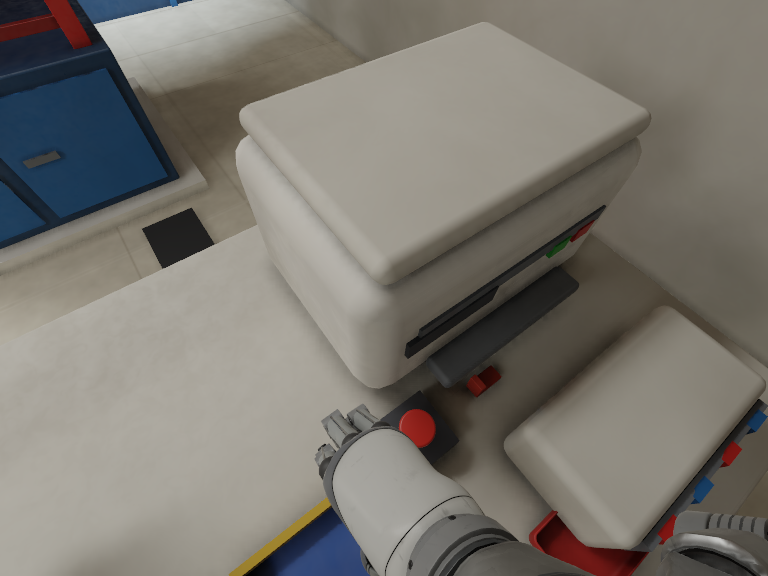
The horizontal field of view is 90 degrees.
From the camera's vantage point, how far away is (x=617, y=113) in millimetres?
544

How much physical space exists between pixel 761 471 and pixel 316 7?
359.7 centimetres

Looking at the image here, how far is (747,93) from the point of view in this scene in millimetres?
1208

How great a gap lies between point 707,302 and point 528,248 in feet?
5.245

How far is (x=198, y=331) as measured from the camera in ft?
2.391

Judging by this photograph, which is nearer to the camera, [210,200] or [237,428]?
[237,428]

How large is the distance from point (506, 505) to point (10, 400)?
0.838m

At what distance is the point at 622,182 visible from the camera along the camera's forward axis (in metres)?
0.613

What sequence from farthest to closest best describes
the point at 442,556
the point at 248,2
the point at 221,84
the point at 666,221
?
the point at 248,2 > the point at 221,84 > the point at 666,221 > the point at 442,556

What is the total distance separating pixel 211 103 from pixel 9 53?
44.42 inches

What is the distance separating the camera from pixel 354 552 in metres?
0.536

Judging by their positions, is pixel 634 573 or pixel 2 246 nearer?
pixel 634 573

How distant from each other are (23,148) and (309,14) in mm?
2449

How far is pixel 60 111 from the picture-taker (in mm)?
1497

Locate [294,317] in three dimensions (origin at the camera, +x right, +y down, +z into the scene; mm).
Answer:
(-176, 58, 749)

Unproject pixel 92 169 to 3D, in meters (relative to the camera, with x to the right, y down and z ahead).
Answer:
(-1.302, -0.529, 1.708)

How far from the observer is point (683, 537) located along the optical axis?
288mm

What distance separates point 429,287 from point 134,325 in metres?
0.606

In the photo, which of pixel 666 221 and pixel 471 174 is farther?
pixel 666 221

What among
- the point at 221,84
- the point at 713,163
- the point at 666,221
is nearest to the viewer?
the point at 713,163

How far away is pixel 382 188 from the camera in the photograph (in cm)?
45.0

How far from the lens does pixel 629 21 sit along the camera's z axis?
1.368m

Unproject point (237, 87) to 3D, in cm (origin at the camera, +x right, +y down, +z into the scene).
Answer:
(-98.7, -135.1, 257.6)
